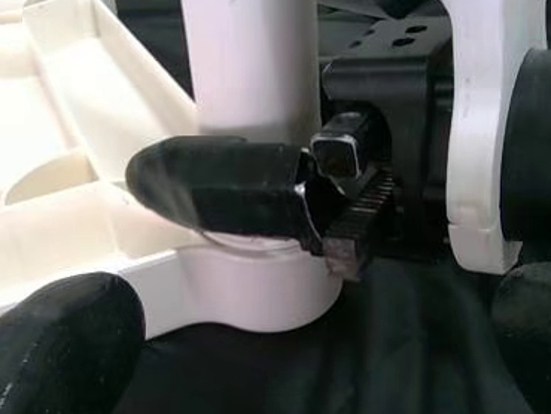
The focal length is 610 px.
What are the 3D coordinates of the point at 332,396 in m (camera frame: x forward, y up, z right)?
(0.171, -0.055, 0.016)

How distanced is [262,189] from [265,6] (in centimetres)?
4.7

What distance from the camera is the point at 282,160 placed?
151 mm

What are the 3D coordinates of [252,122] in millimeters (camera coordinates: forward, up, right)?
(172, 23, -7)

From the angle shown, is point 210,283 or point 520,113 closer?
point 520,113

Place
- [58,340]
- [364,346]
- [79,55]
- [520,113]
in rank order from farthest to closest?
1. [79,55]
2. [364,346]
3. [520,113]
4. [58,340]

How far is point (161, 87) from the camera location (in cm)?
27.7

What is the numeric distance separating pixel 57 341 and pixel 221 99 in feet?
0.367

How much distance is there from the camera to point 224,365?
0.182 m

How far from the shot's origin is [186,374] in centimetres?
17.9

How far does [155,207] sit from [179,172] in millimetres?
19

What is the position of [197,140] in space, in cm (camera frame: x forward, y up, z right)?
(17.3, 1.8, -2.2)

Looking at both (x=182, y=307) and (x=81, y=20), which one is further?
(x=81, y=20)

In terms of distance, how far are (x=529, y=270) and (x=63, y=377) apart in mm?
66

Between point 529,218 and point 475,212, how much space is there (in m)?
0.011

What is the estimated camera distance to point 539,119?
0.128 metres

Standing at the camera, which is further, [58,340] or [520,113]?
[520,113]

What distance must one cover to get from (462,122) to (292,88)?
53 mm

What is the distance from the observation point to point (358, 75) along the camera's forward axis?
14.8 cm

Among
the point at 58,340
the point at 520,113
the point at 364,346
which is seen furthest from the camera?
the point at 364,346

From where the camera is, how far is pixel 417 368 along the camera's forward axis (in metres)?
0.177

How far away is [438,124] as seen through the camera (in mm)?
140

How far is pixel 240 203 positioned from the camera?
15.8 cm
